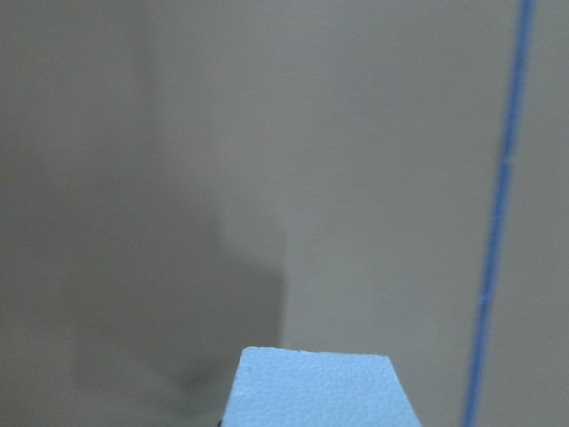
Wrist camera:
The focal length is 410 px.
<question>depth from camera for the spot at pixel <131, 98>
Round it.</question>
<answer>17 centimetres</answer>
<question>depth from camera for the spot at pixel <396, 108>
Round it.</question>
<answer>22 centimetres</answer>
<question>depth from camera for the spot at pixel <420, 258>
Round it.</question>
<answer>23 centimetres</answer>
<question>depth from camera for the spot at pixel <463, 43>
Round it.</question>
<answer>22 centimetres</answer>
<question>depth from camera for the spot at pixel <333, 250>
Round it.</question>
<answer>22 centimetres</answer>
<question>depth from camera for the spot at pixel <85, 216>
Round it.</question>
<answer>18 centimetres</answer>
